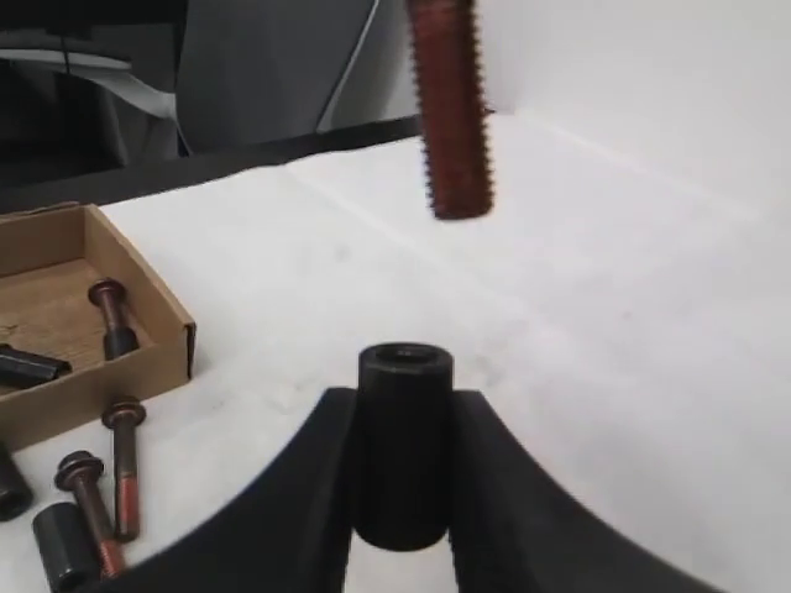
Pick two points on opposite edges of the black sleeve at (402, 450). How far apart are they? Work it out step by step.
Real size ~ 3.6 cm
Opposite edges: (402, 342), (402, 551)
Size in pixels = 551 - 342 = 209 px
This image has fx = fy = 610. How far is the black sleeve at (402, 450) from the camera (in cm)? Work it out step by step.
Depth = focal length * real size / size in pixels = 610 * 3.6 / 209 = 10.5 cm
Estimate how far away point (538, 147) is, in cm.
75.6
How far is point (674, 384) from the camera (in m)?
0.406
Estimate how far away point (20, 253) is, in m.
0.398
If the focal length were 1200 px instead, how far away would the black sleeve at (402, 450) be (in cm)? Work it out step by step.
Depth = focal length * real size / size in pixels = 1200 * 3.6 / 209 = 20.7 cm
